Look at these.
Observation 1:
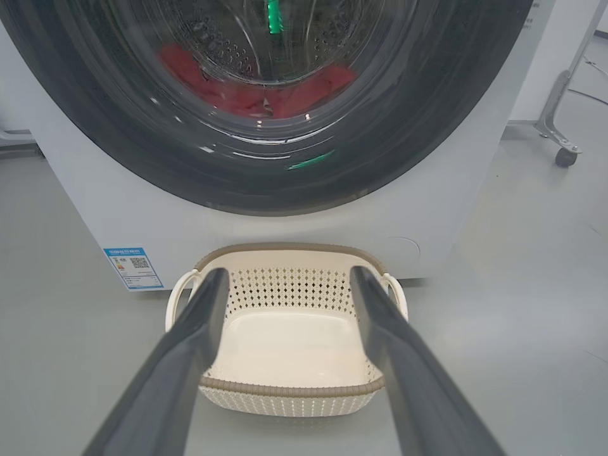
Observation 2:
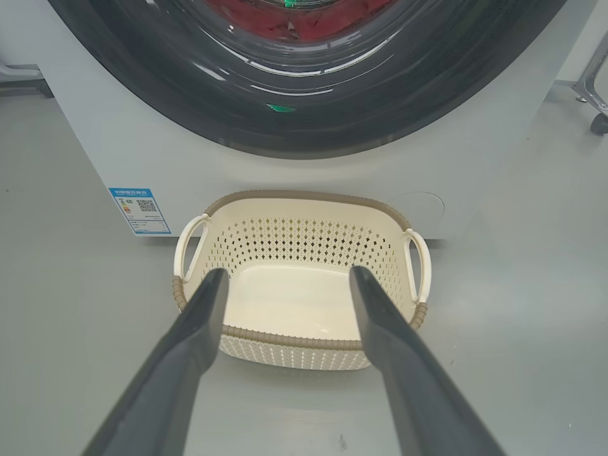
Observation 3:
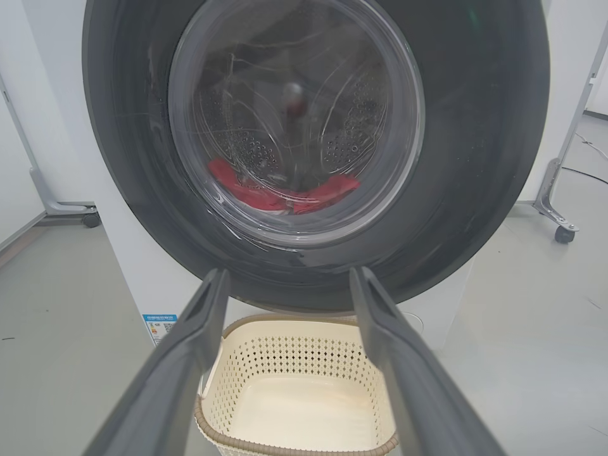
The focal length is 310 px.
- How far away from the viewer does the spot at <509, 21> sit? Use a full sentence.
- Looking through the camera, the spot at <509, 21> is about 26.3 cm away.
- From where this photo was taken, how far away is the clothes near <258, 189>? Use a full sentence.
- From where the picture was taken, the clothes near <258, 189> are about 45.2 cm away.
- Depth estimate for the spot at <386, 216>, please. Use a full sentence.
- The image puts the spot at <386, 216> at a depth of 40.8 cm.
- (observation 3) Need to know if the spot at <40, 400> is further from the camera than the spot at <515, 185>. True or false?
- true
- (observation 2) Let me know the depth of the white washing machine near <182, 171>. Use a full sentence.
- The white washing machine near <182, 171> is at a depth of 39.8 cm.
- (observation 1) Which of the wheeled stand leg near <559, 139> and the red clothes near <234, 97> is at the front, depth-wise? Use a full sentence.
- Comparing how far the wheeled stand leg near <559, 139> and the red clothes near <234, 97> are from the camera, the nearer is the red clothes.
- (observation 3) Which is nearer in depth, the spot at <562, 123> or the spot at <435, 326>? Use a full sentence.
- Of the spot at <562, 123> and the spot at <435, 326>, the camera is closer to the spot at <435, 326>.
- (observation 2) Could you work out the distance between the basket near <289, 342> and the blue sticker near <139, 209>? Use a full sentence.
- A string stretched from the basket near <289, 342> to the blue sticker near <139, 209> would measure 32.2 cm.
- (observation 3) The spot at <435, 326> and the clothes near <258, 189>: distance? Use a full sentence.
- From the spot at <435, 326> to the clothes near <258, 189> it is 38.3 cm.
